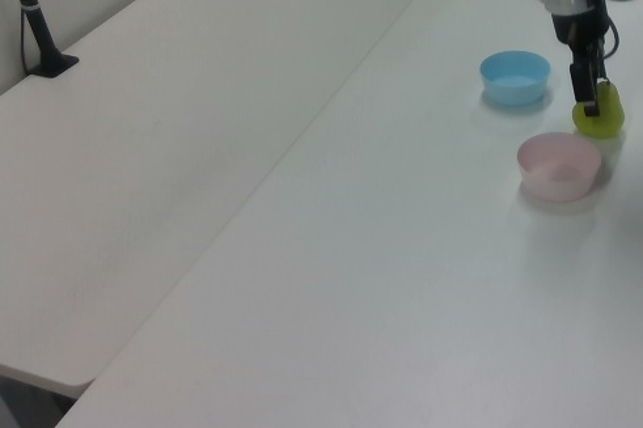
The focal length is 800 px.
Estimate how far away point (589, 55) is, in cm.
110.2
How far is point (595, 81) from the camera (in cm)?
111.8
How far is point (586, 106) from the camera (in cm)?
113.8
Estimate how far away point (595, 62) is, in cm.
111.8
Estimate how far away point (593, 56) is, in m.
1.121
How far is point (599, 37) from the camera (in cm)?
109.0
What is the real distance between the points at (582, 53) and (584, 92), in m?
0.055
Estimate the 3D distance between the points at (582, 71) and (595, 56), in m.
0.047
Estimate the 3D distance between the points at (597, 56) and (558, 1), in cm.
11.1
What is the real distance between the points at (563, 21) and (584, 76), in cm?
8.0
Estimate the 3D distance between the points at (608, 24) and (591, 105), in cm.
11.6
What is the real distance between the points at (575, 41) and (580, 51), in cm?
1.8
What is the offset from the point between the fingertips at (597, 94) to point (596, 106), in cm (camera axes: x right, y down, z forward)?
-1.2, 2.0, -4.7
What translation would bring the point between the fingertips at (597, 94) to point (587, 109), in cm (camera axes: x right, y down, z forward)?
-2.6, 2.4, -4.9
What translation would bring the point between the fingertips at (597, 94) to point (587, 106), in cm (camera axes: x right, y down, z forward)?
-2.7, 2.0, -5.2
